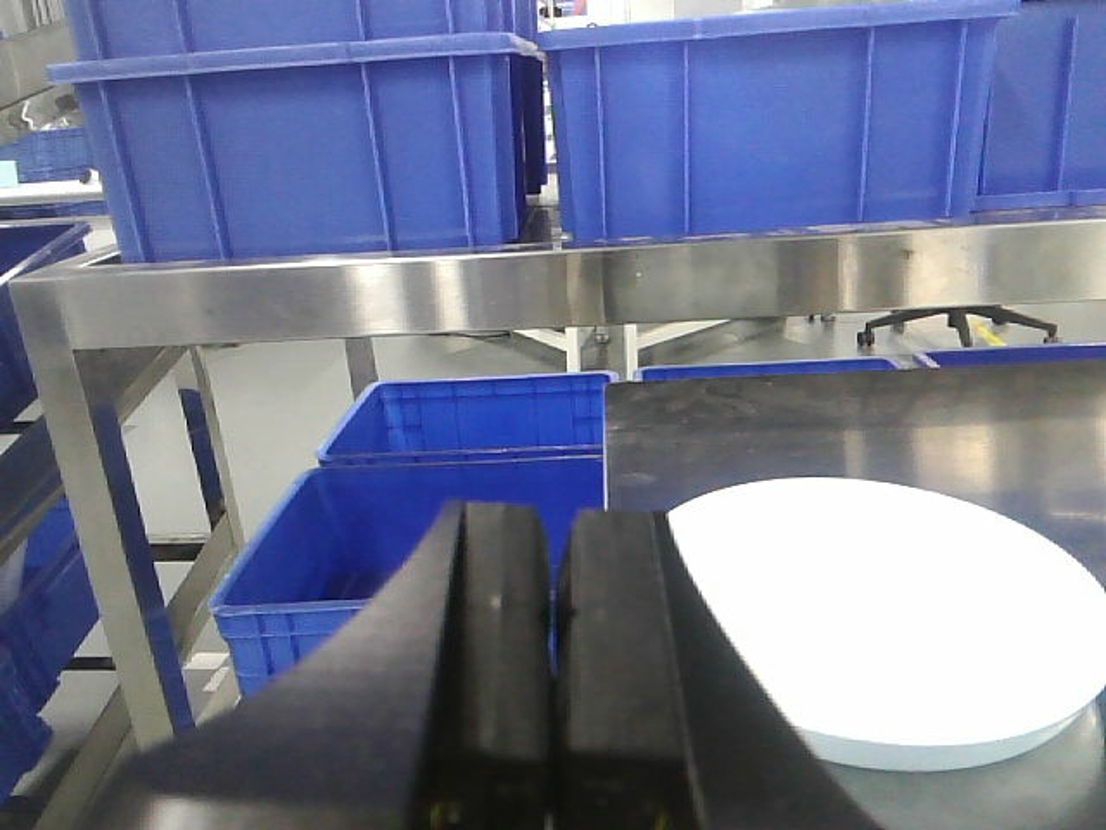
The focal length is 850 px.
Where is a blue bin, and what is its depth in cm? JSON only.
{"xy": [835, 113], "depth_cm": 64.5}
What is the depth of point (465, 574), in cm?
9.8
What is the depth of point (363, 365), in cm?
145.4
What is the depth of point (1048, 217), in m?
0.635
